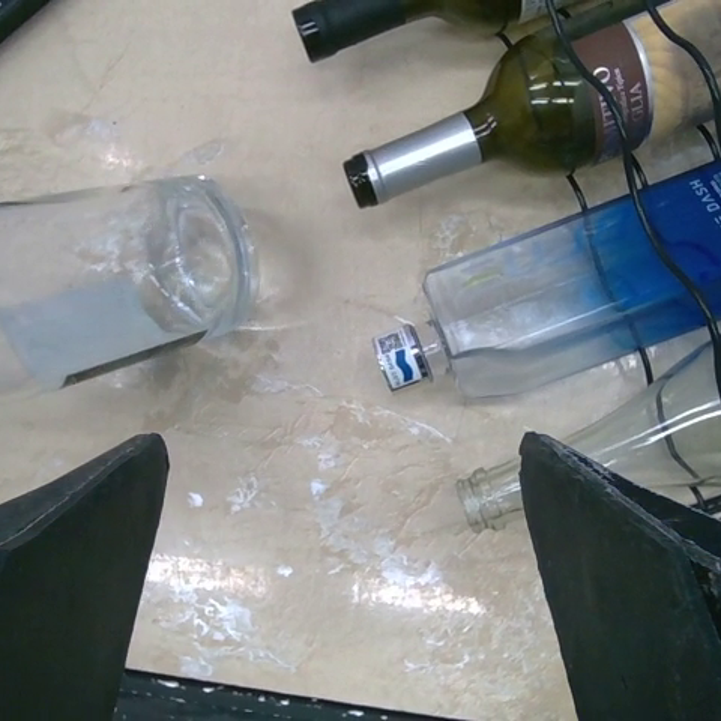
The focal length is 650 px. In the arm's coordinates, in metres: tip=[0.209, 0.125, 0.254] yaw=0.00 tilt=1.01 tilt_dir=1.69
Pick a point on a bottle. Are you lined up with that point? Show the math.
Bottle: pixel (538, 123)
Going straight down, the gripper lands at: (418, 490)
Offset right in the picture ≈ 0.069 m
Offset up in the picture ≈ 0.179 m
Picture right, in the arm's axes = (cos(yaw), sin(yaw)) = (cos(0.00), sin(0.00)) = (1.000, 0.000)
Picture up, in the arm's axes = (-sin(yaw), cos(yaw)) = (0.000, 1.000)
Move = offset right · picture right + offset up · picture up = 0.069 · (1.000, 0.000) + 0.179 · (0.000, 1.000) = (0.069, 0.179) m
Target = tip + move = (0.209, 0.125) + (0.069, 0.179) = (0.278, 0.304) m
Distance to move = √(0.069² + 0.179²) = 0.192 m
Lined up (within 0.02 m)? 0.192 ≥ 0.02, so no
